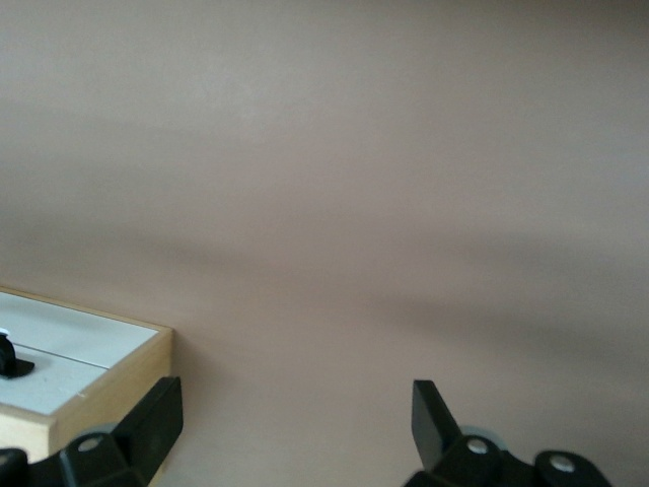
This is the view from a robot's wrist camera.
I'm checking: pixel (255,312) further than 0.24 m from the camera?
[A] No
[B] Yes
B
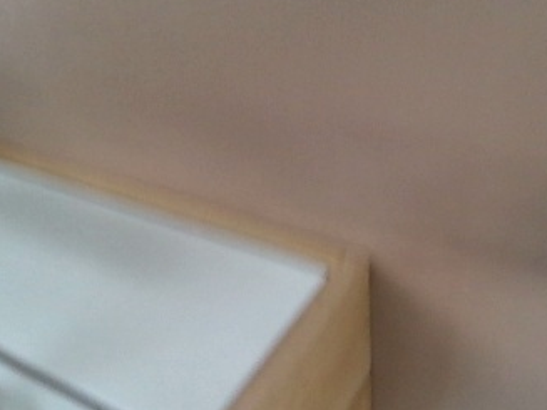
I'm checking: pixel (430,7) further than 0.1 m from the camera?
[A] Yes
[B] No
A
